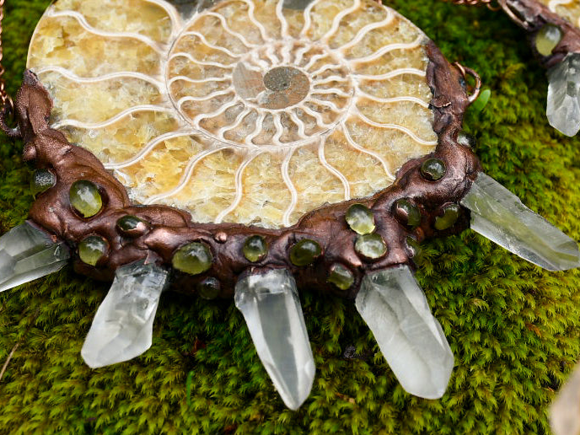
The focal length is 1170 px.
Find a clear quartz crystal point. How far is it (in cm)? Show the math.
Location: (277, 332)
Opposite edges: (258, 272), (302, 403)
Apparent size = sqrt((302 - 258)**2 + (403 - 272)**2) = 138 px
True size ~ 2.4 cm
Distance = focal length * true size / apparent size = 1170 * 2.4 / 138 = 20.3 cm
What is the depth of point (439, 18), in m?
0.273
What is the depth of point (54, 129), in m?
0.221
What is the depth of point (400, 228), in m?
0.215
